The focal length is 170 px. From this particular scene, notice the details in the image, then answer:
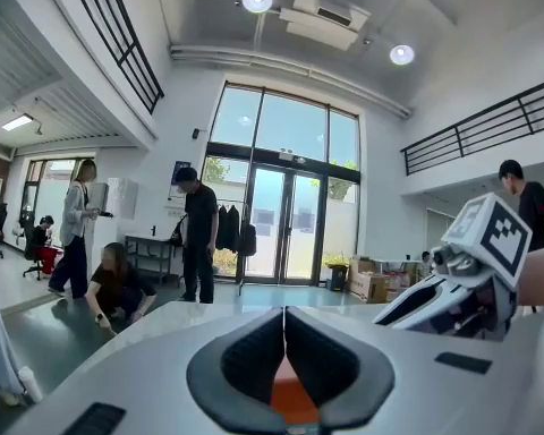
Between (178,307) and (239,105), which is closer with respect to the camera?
(178,307)

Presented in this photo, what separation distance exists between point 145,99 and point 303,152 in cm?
324.5

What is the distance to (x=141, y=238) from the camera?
2367mm

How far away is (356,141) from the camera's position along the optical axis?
3.78 meters

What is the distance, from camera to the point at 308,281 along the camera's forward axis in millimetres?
3230

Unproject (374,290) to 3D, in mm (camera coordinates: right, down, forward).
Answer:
(1696, 1209, 2407)

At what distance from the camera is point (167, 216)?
8.850 ft

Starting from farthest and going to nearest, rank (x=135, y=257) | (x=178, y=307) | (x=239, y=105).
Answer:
(x=239, y=105)
(x=135, y=257)
(x=178, y=307)

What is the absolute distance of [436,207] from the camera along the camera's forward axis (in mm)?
3847

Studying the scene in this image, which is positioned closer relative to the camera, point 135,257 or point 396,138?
point 135,257

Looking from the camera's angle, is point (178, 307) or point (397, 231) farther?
point (397, 231)

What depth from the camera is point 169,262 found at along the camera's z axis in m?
2.56

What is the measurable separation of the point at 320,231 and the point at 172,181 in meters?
2.91

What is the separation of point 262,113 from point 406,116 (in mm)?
3853

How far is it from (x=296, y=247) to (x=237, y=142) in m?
2.41

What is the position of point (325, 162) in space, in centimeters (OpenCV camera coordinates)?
(114.6, -119.9, 350.9)

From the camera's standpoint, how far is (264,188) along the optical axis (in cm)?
329.5

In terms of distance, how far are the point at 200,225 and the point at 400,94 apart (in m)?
5.87

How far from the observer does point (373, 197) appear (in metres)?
3.41

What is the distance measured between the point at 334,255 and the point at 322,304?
1260mm

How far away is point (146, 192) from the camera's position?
2.67 metres

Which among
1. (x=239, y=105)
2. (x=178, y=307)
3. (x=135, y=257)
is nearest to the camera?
(x=178, y=307)

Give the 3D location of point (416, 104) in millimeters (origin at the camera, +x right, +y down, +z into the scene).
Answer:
(3671, -3021, 3146)
